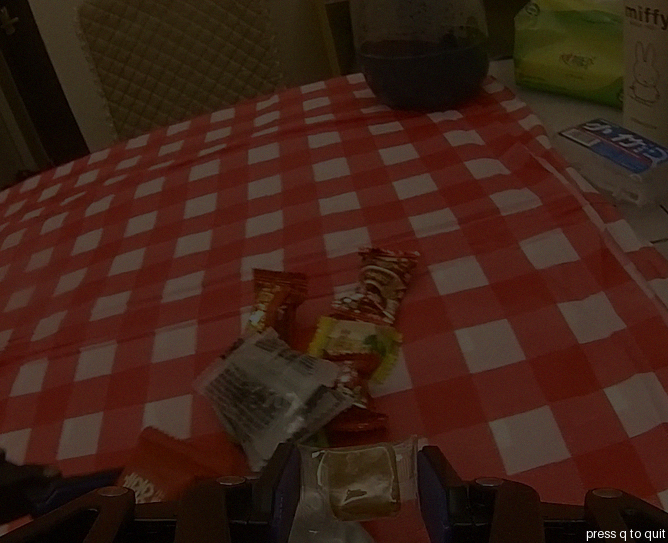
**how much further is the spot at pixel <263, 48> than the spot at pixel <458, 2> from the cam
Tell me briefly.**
The spot at pixel <263, 48> is 0.687 m farther back.

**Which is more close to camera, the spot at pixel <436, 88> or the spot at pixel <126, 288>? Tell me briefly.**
It's the spot at pixel <126, 288>.

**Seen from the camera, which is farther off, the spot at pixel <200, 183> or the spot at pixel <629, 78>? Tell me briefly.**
The spot at pixel <200, 183> lies farther out.

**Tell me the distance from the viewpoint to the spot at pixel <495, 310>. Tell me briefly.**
Looks like 0.266 m.

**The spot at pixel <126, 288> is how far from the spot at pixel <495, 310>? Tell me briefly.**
Around 0.249 m, point to point.

